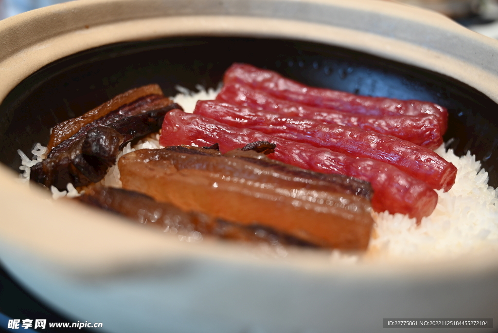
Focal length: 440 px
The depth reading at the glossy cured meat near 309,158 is 7.8 in.
